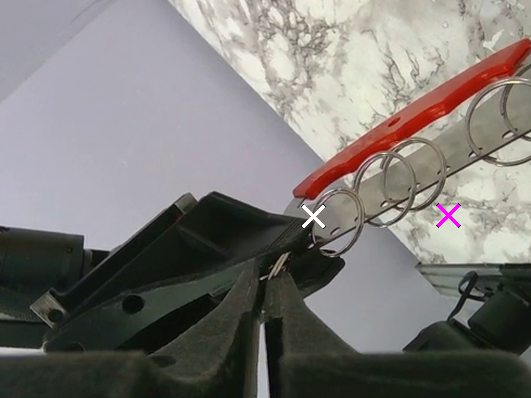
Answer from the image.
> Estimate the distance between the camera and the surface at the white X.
16.0 cm
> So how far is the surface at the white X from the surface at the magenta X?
36.1 cm
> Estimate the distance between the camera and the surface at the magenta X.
46.8 cm
